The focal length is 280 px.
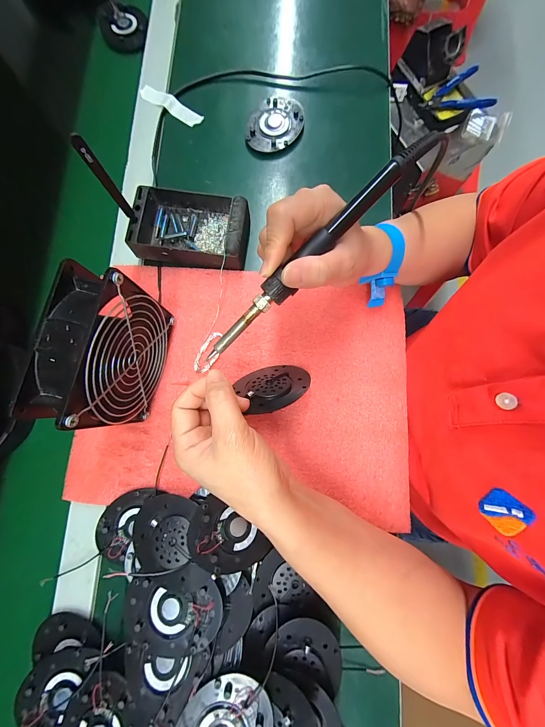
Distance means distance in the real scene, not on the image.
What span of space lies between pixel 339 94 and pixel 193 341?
0.382 metres

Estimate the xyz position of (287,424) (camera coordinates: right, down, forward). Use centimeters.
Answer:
(1.6, 6.4, 29.1)

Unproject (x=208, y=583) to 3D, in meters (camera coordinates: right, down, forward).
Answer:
(-0.057, 0.194, 0.244)

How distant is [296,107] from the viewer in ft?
1.161

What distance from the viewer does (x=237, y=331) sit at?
0.198 metres

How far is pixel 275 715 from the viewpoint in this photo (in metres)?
0.214

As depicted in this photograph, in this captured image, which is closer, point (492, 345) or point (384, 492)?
point (492, 345)

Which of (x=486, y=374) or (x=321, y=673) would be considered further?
(x=321, y=673)

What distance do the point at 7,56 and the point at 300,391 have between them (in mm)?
867

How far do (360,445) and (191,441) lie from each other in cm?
17.4

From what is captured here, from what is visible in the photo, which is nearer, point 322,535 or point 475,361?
point 322,535

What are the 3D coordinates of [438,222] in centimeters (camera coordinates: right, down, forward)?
(16.7, -14.1, 27.8)

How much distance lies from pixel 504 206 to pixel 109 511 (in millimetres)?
472

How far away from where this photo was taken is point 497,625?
0.602ft

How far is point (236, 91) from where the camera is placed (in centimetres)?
37.0

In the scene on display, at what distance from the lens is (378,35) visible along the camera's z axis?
37.3 centimetres

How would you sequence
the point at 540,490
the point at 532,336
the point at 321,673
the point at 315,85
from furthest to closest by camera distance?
the point at 315,85 → the point at 321,673 → the point at 532,336 → the point at 540,490

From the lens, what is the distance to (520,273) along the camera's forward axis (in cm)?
20.6

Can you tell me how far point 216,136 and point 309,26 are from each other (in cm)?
21.3

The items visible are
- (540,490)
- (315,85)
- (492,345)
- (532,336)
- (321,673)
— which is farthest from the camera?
(315,85)

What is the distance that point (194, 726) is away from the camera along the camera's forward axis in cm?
21.2

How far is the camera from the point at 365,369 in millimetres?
298

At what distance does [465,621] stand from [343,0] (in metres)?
0.731
